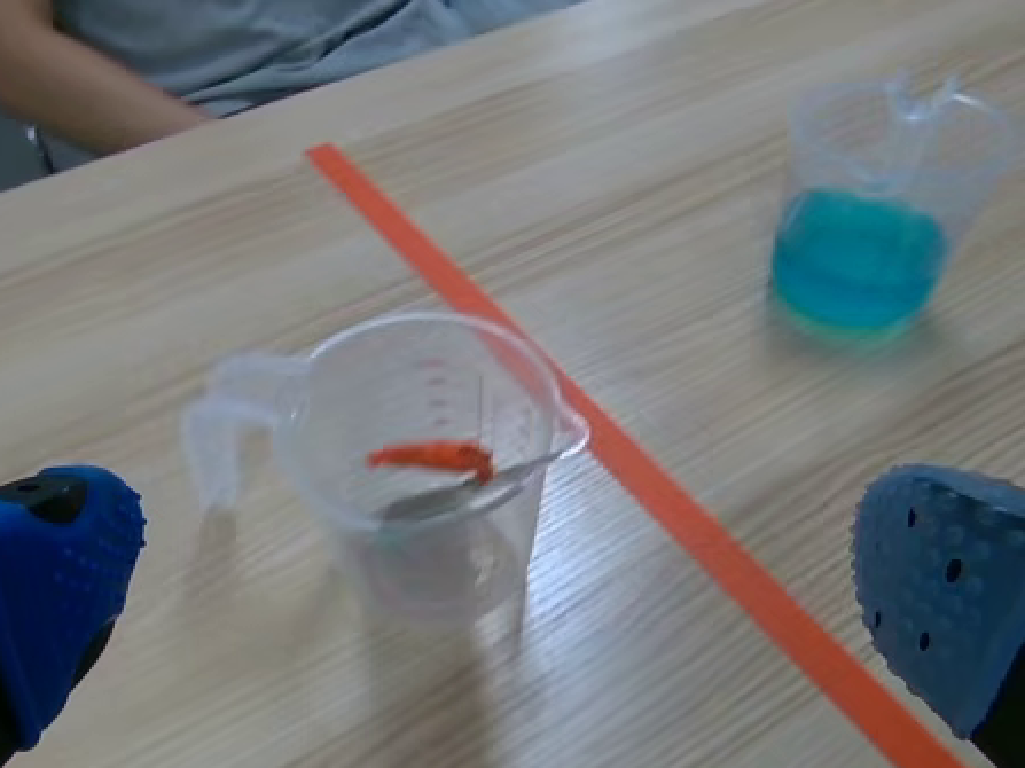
Distance of the blue liquid at (861,260) from the lens?
A) 398 millimetres
B) 254 millimetres

A

Is the blue liquid at (861,260)'s width bigger than 35 millimetres?
A) No
B) Yes

B

